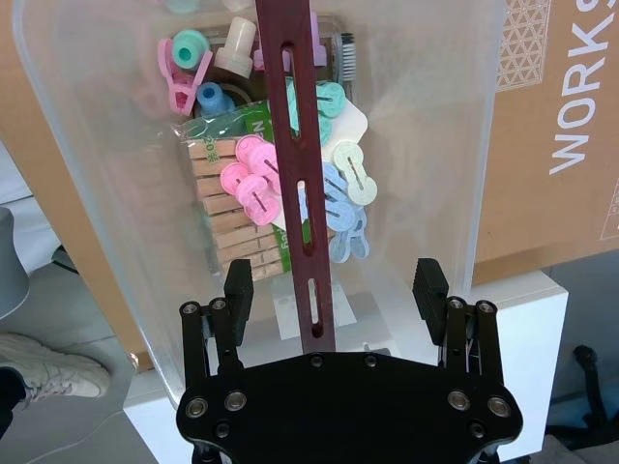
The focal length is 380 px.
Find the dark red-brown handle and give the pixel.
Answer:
(308, 243)

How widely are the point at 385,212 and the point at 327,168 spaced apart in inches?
3.64

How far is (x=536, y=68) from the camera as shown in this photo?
328 millimetres

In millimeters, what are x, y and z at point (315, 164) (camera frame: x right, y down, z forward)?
(3, -28, 153)

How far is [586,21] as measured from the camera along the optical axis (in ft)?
1.038

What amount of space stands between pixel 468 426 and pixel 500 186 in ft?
1.083

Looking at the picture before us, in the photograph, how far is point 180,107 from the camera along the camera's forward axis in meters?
0.277

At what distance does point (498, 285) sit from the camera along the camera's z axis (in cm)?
43.5

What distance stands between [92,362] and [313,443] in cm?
113.8

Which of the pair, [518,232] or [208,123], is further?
[518,232]

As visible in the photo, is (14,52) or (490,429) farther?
(14,52)

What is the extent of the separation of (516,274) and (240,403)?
42.3 cm

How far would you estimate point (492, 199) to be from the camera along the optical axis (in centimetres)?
38.6

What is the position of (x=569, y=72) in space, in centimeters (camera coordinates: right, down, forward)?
(23.3, -14.3, 33.5)

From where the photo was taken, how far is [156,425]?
16.20 inches

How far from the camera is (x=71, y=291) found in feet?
3.061

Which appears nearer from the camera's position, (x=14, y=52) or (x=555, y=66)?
(x=14, y=52)

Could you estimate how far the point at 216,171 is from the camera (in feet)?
0.939
